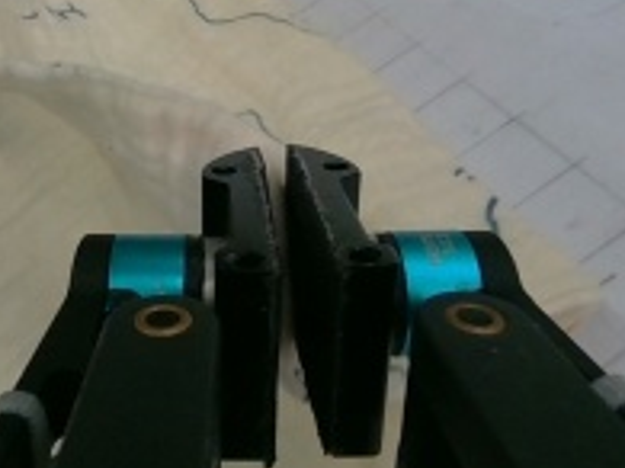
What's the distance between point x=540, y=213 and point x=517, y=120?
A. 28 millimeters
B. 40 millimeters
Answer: A
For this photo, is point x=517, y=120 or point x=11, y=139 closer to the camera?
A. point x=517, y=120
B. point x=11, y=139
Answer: A
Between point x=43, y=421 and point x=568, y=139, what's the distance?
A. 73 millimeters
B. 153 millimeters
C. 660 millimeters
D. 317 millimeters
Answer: B
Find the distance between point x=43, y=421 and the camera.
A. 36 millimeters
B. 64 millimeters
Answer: B
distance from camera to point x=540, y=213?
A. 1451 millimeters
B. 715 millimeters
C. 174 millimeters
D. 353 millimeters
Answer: C
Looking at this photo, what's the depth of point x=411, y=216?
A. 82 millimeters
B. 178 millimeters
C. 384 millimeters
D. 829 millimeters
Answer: B
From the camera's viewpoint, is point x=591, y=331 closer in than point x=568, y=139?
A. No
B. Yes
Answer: B
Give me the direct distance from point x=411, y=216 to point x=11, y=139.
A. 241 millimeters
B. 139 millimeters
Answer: B
